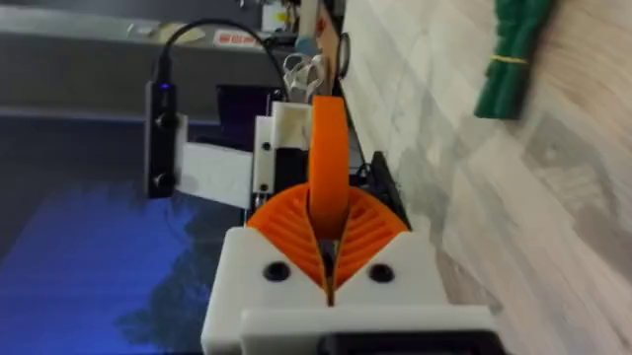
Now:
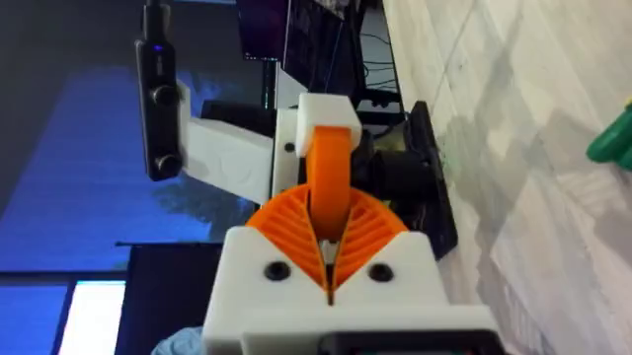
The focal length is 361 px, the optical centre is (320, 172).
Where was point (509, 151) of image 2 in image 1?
[441, 156]
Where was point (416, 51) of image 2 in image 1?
[370, 117]
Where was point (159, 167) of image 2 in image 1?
[156, 183]
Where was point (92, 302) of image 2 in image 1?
out of view
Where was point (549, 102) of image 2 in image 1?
[458, 109]
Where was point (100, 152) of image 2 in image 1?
[68, 266]
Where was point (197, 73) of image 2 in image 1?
hidden
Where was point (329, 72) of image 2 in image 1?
hidden
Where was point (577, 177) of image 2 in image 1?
[483, 149]
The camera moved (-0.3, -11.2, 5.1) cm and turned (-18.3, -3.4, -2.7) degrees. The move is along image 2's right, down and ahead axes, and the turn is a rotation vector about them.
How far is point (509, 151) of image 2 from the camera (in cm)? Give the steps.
Same point in image 1: (441, 156)
Lens distortion: small
Corrected for the turn = (441, 156) rotated by (18.3, 3.4, 2.7) degrees = (478, 40)
Shift in y = 40 − 151 = -111 px
Pixels from centre = 40 − 172 = -132 px
Depth = (focal length × move down − pixels from centre × move ahead) / shift = (361 × (-11.2) − (-132) × 5.1) / (-111) = (-4043.2 − (-673.2)) / (-111) = -3370 / (-111) = 30.4 cm
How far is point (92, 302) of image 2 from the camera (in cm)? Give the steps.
Same point in image 1: out of view, so can't triangulate
Depth by eye ≈ 226.5 cm
